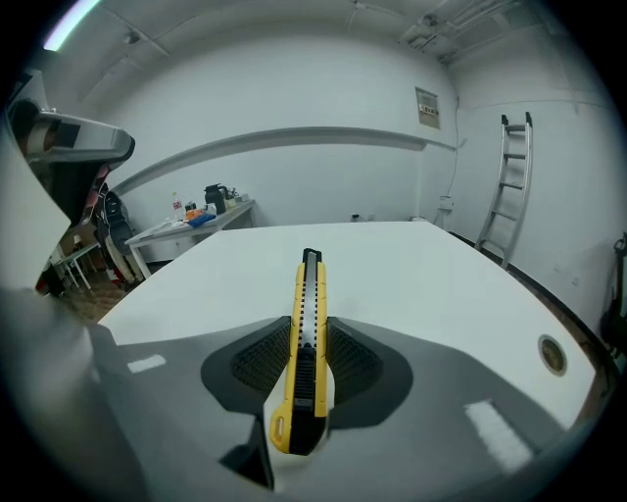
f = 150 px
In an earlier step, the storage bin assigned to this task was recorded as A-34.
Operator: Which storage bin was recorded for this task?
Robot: The storage bin recorded for this task was A-34.
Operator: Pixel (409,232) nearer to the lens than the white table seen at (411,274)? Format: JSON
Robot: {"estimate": false}
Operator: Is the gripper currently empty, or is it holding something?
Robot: The gripper is holding an object between its two fingers.
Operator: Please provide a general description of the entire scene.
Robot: The scene shows a room with pale walls, viewed through a wide-angle lens, with a yellow and black utility knife held above a large white table. A smaller table bearing various items stands in the background on the left. A ladder leans against the wall on the right.
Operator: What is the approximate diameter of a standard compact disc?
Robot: A standard compact disc is approximately 12 centimetres in diameter.
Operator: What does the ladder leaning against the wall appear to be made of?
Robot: The ladder appears to be made of metal.
